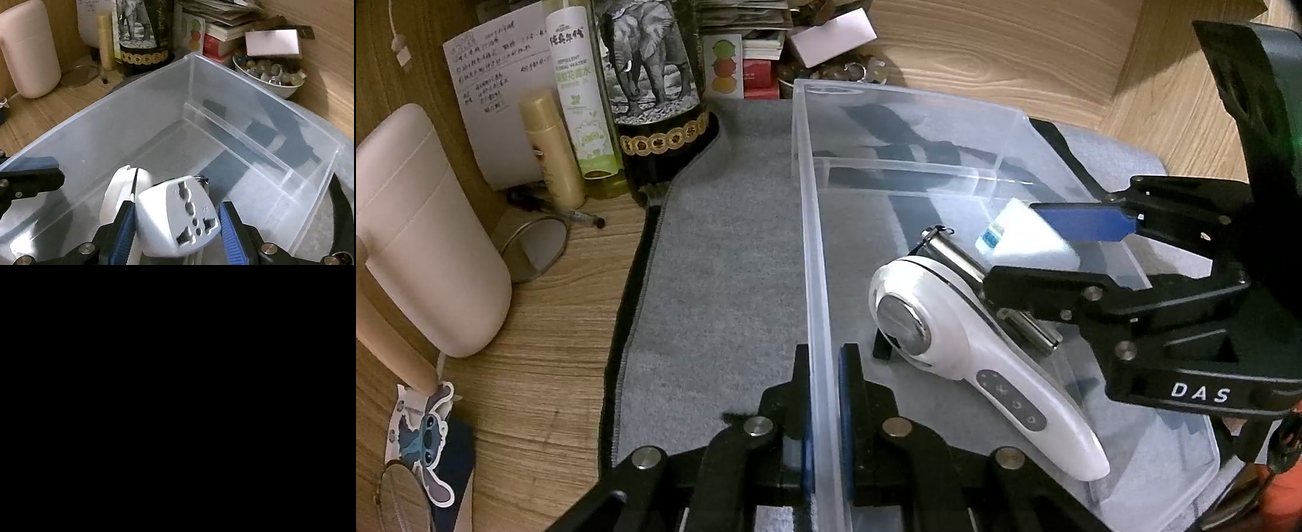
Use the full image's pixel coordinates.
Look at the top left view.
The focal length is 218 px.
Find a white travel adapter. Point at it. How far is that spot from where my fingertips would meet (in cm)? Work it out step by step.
Where the fingertips would meet: at (177, 214), depth ≈ 12.9 cm
White travel adapter: at (178, 217), depth ≈ 9.8 cm
Ahead = object depth - fingertip depth = 9.8 - 12.9 = -3.1 cm
Right of the fingertips ≈ 0.0 cm
Down from the fingertips ≈ -0.8 cm
Distance = √(ahead² + right² + down²) = √((-3.1)² + 0.0² + (-0.8)²) = 3.2 cm
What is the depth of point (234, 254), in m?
0.085
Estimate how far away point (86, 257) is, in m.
0.070
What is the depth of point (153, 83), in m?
0.180
